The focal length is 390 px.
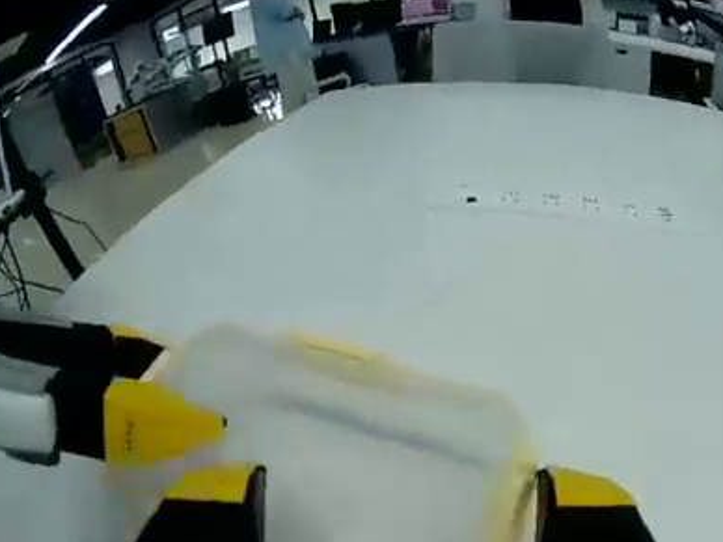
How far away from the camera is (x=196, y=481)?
0.089 meters

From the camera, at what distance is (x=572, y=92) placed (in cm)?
71.6

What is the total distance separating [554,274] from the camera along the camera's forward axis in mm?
284

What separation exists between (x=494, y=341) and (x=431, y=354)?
43 mm

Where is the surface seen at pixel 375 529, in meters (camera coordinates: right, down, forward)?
(0.004, 0.128, 0.163)

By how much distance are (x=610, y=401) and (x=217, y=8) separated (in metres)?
6.209

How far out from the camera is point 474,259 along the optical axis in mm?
319

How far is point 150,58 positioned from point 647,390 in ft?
21.441

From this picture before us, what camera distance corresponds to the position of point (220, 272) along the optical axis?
38.4cm

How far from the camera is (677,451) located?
149 millimetres

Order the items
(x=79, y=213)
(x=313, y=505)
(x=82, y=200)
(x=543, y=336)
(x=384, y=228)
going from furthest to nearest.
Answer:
(x=82, y=200) → (x=79, y=213) → (x=384, y=228) → (x=543, y=336) → (x=313, y=505)

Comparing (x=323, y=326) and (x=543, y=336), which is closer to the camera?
(x=543, y=336)

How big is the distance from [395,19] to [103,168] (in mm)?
4368

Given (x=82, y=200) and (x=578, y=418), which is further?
(x=82, y=200)

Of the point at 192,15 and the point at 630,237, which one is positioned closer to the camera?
the point at 630,237

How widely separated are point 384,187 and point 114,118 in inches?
204.54

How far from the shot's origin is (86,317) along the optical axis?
14.99 inches

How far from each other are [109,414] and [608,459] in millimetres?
231

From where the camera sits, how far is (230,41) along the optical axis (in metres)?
4.373

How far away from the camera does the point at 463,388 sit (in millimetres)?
221

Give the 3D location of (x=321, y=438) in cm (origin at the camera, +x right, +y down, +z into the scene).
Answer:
(-2.4, 9.6, 21.1)

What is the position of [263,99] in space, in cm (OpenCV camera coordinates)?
(-125.0, -213.2, 446.2)

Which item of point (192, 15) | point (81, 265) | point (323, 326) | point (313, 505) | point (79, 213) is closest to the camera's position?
point (313, 505)
